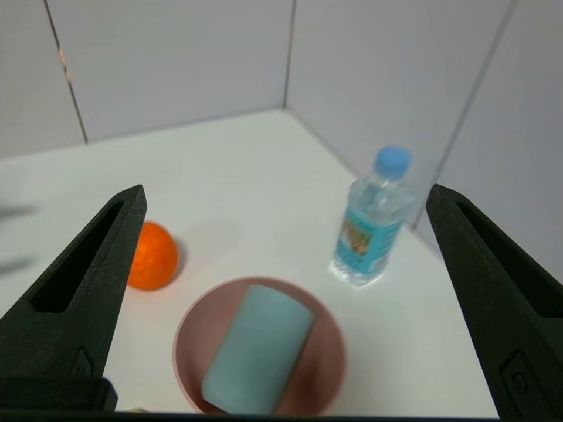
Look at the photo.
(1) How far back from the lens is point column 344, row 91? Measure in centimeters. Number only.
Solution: 64.2
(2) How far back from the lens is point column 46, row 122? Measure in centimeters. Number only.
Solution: 61.4
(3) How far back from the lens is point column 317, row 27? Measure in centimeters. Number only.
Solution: 66.2
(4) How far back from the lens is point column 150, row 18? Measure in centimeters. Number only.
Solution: 59.4
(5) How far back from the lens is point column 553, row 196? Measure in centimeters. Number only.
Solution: 38.4
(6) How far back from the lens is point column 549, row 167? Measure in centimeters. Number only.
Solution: 38.1
